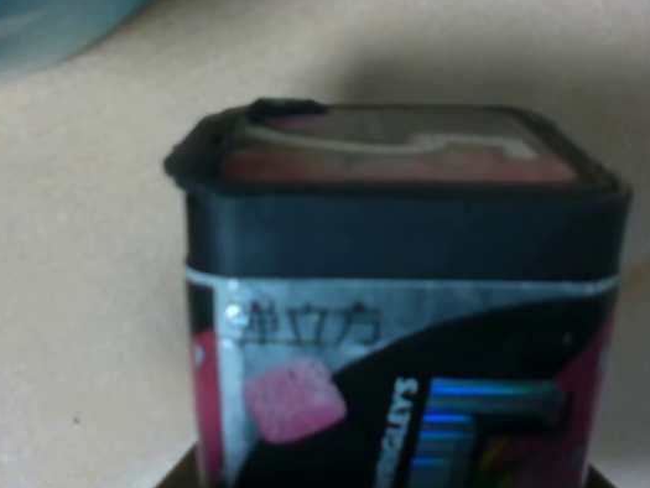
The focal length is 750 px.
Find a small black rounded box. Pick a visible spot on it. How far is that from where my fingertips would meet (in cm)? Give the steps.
Where the fingertips would meet: pixel (371, 480), depth ≈ 12.4 cm
Small black rounded box: pixel (399, 354), depth ≈ 7.0 cm
Ahead = object depth − fingertip depth = 7.0 − 12.4 = -5.4 cm
Right of the fingertips ≈ 0.1 cm
Down from the fingertips ≈ -2.5 cm
Total distance = √(ahead² + right² + down²) = √((-5.4)² + 0.1² + (-2.5)²) = 6.0 cm
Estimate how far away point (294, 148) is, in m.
0.08
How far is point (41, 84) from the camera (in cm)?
13.1
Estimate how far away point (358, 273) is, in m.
0.07
